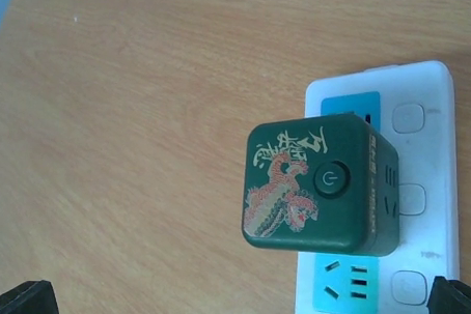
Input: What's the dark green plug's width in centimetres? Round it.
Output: 7 centimetres.
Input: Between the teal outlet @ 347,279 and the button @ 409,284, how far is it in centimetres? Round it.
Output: 3 centimetres.
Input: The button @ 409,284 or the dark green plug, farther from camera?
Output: The button.
